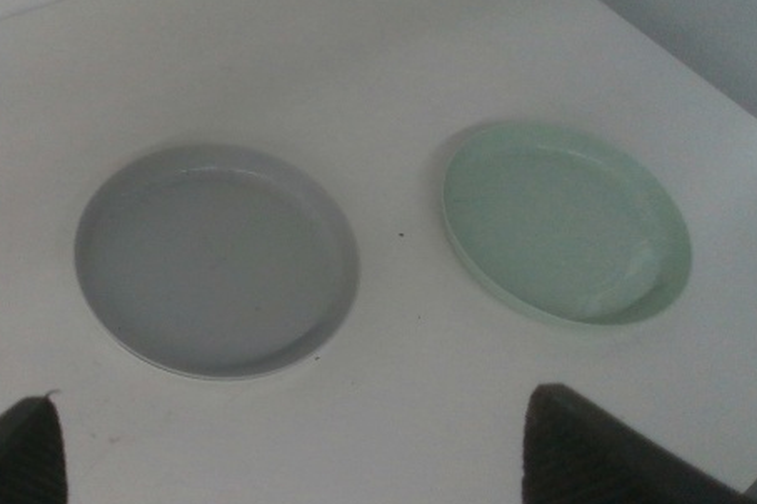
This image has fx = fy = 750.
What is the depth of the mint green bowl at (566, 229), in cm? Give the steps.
Physical size ≈ 18.1 cm
Edge pixels: (444, 212), (687, 236)
Size in the image = √((687 − 444)² + (236 − 212)²) = 244 px
Distance = focal length × physical size ÷ size in the image = 750 × 18.1 ÷ 244 = 55.6 cm
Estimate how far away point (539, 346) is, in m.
0.503
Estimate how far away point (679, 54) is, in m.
0.818
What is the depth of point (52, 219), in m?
0.519
